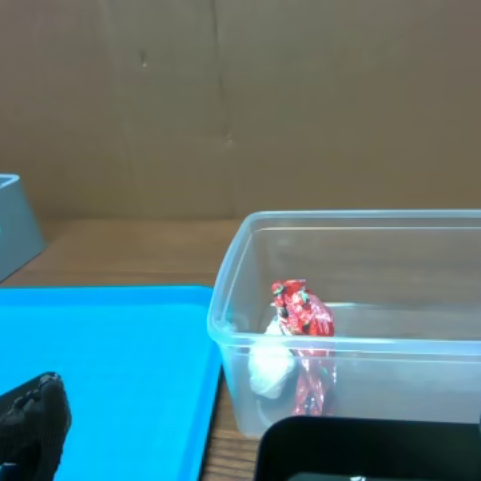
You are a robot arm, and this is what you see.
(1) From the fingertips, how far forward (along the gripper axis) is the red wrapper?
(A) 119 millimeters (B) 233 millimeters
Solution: B
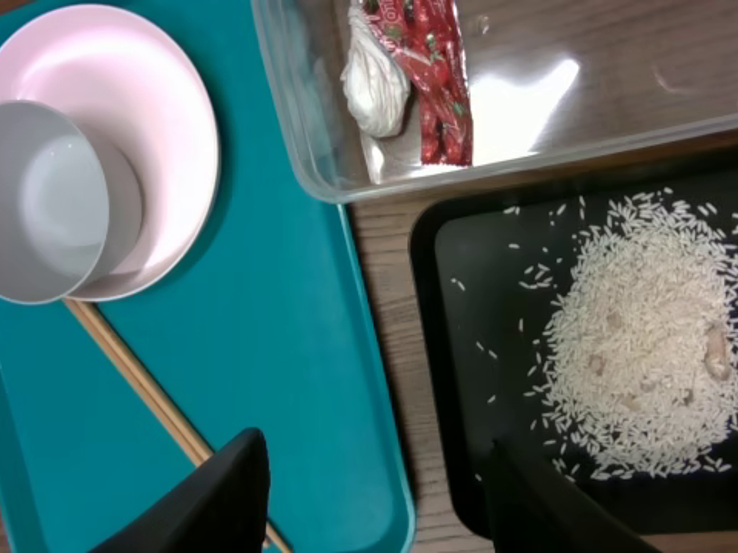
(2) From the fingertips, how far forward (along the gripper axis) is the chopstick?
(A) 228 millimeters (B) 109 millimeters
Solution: A
